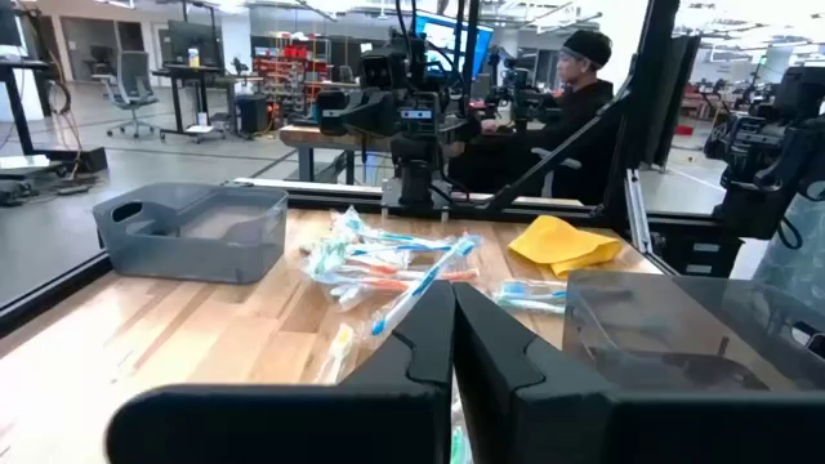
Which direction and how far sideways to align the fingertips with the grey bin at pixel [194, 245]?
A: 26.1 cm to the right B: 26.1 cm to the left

B

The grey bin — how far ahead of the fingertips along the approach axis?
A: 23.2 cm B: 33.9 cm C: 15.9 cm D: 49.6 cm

B

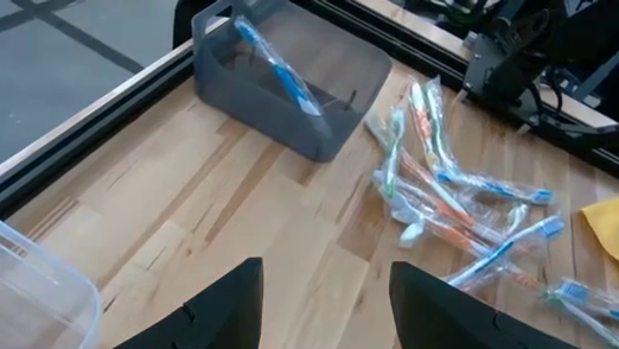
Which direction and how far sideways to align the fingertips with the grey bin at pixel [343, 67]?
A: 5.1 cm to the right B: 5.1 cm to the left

A

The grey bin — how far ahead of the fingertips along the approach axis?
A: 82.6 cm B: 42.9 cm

B

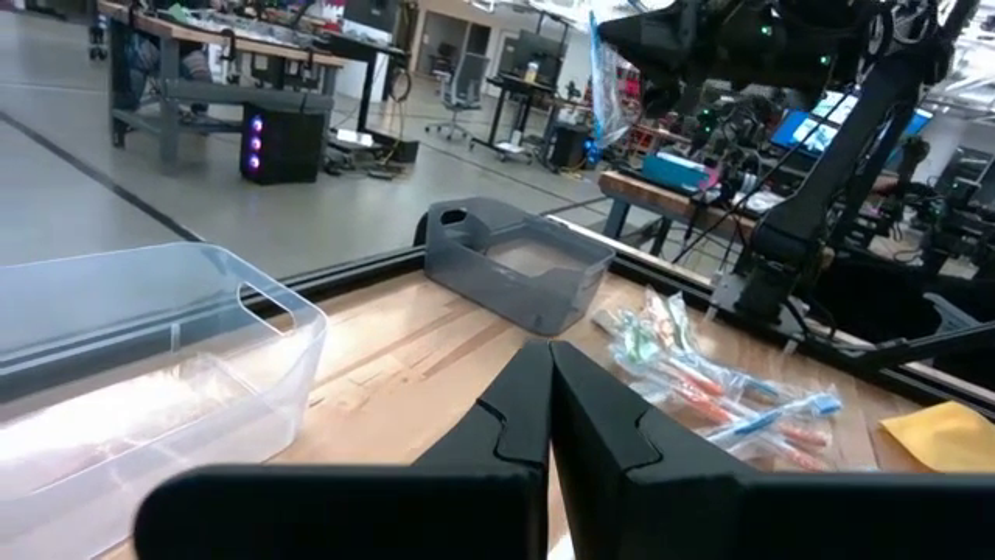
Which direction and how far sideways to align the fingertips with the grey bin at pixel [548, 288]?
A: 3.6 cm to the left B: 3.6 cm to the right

B

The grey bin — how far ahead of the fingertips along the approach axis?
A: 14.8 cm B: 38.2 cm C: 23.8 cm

B

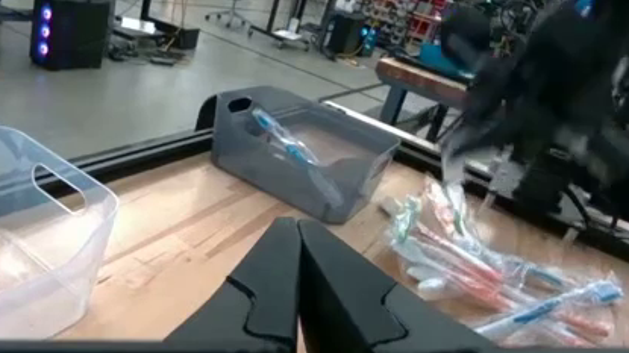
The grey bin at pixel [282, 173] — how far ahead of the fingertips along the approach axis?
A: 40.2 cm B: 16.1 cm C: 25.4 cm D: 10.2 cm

A

